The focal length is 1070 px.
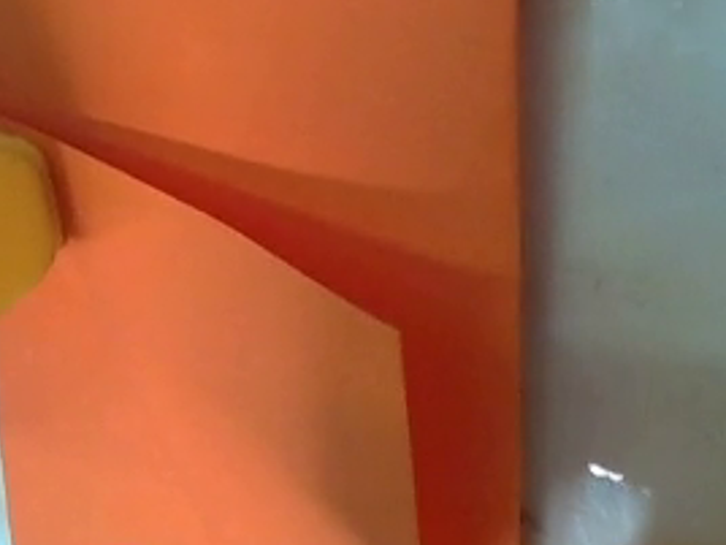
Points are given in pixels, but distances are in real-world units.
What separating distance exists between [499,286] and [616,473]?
20 millimetres

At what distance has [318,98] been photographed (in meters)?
0.104

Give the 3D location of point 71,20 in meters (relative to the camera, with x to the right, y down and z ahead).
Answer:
(-0.035, -0.030, 0.125)

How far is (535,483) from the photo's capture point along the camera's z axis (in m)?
0.103

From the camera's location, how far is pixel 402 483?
110mm

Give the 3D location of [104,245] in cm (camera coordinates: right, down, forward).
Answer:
(-3.2, -0.3, 13.2)

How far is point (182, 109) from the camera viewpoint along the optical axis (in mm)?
116

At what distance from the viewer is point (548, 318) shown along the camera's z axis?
97 millimetres

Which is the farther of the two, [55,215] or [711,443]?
[55,215]

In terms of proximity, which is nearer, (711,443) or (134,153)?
(711,443)

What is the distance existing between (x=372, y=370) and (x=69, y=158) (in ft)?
0.163

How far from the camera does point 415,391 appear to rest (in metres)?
0.107

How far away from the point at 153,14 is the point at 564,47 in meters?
0.049

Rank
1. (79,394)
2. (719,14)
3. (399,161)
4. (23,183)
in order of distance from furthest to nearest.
(79,394), (23,183), (399,161), (719,14)

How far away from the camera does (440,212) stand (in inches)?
3.89

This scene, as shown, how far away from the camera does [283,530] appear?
0.407 ft

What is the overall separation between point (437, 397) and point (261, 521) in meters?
0.033

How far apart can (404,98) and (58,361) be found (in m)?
0.071

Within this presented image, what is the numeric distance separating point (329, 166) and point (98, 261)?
41mm

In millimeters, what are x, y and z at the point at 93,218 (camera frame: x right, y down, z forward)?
(-33, -7, 131)

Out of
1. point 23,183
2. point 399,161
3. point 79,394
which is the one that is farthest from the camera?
point 79,394

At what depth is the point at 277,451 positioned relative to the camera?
12.0 cm

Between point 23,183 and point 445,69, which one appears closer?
point 445,69
